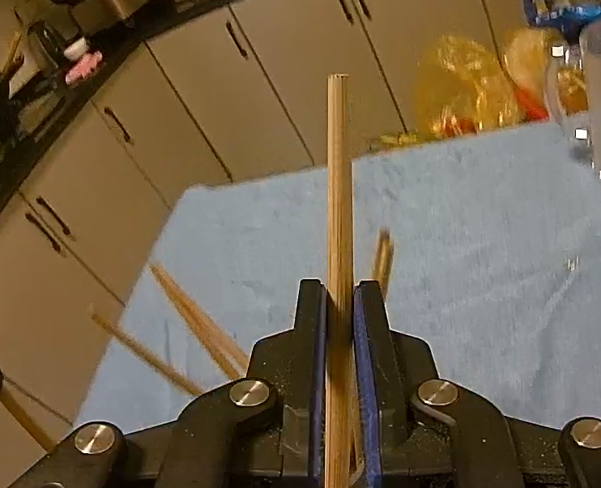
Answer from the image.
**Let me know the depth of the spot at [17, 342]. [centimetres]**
about 101.0 cm

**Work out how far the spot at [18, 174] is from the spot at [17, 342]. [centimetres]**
about 40.3 cm

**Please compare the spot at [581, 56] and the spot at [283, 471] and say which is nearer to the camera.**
the spot at [283, 471]

